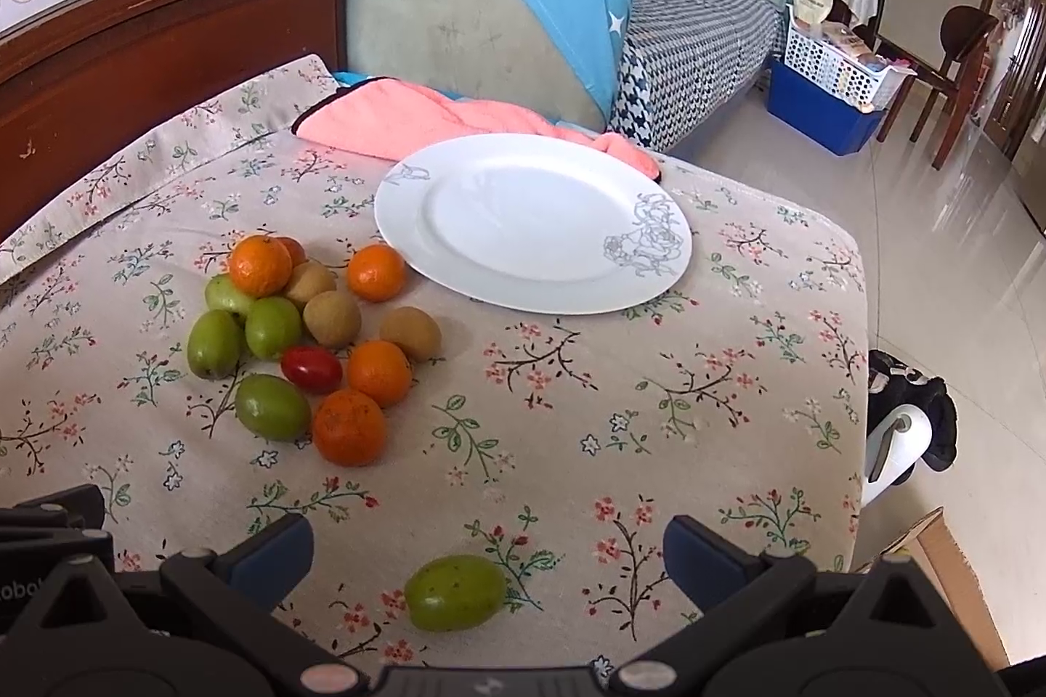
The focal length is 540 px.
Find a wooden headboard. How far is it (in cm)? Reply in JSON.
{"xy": [282, 7], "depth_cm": 41.6}
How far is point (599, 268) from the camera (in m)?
0.312
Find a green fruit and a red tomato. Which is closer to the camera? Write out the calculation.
Green fruit: pixel (270, 406), depth ≈ 21.6 cm
Red tomato: pixel (311, 367), depth ≈ 23.8 cm
Compare the depths: 21.6 < 23.8
Closer: green fruit
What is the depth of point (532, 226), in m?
0.334
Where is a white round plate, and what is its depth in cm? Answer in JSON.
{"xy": [513, 220], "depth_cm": 33.6}
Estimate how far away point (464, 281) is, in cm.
28.3
